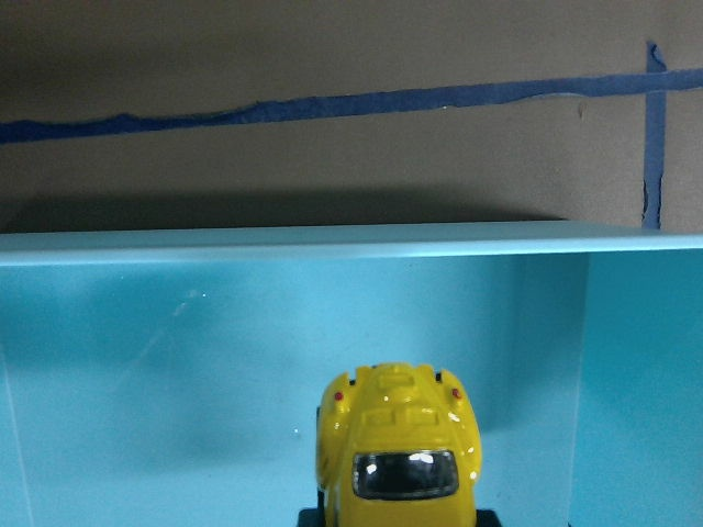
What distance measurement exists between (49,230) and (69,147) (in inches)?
1.64

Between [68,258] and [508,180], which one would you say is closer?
[68,258]

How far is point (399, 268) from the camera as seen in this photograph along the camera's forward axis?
0.26m

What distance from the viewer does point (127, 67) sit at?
0.24 metres

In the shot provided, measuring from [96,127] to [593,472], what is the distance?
30.2 centimetres

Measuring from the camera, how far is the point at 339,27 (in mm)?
236

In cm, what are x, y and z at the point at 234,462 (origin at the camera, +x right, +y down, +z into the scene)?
(-6.4, 10.8, 27.4)

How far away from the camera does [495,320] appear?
266 millimetres

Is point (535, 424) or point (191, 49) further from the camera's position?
point (535, 424)

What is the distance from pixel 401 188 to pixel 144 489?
0.692 ft

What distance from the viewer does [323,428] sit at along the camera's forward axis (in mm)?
131

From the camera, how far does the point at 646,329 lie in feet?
0.72

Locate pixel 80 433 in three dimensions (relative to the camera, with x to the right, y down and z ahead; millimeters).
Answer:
(-143, 90, 267)

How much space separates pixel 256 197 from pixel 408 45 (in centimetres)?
10.2

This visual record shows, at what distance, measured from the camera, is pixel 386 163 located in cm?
25.0

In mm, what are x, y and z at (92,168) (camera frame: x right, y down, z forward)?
(-125, -45, 244)

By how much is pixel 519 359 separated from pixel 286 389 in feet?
0.41

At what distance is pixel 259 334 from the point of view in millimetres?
261

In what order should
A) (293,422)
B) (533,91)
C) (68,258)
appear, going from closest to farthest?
1. (68,258)
2. (533,91)
3. (293,422)

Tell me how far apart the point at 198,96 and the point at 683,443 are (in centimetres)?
25.6

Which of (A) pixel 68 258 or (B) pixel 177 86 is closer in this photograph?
(A) pixel 68 258

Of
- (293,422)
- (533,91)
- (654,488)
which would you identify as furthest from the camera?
(293,422)

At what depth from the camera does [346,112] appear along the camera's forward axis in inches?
9.60
